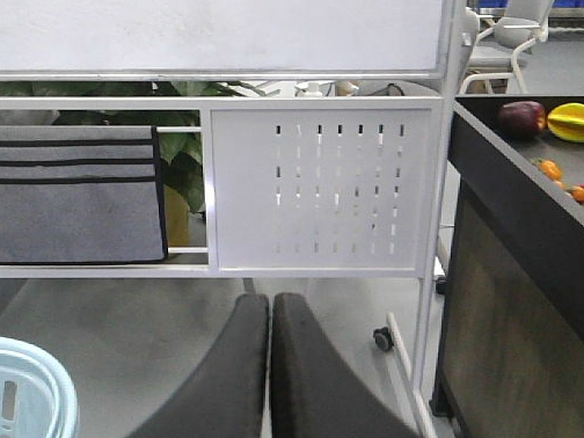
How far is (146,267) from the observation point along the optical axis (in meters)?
1.212

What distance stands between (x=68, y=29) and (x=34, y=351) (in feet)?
2.685

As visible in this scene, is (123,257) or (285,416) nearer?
(285,416)

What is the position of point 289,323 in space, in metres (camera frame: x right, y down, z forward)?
(-0.001, 0.019, 0.103)

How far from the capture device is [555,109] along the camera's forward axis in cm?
113.8

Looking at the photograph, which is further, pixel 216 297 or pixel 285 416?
pixel 216 297

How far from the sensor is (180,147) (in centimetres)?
158.5

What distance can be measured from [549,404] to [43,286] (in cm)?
158.3

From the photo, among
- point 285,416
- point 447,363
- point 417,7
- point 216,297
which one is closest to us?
point 285,416

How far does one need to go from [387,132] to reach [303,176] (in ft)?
0.606

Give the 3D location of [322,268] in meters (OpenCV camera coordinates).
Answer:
(0.064, 0.105, 1.226)

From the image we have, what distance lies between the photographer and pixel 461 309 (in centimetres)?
119.3

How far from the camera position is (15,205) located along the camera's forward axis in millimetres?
1130

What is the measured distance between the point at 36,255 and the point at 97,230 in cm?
14.9

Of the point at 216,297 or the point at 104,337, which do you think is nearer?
the point at 104,337

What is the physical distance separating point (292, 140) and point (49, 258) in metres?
0.566

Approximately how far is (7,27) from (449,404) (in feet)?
3.963

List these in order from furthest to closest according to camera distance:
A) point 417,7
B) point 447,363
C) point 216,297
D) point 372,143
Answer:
point 216,297
point 447,363
point 372,143
point 417,7

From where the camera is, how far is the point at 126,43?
101.7cm

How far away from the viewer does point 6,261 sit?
46.96 inches

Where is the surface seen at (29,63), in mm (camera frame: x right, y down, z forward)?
(-481, -286, 1027)

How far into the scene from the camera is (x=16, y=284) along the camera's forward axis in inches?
72.91

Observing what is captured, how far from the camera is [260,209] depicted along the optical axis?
1.166 m
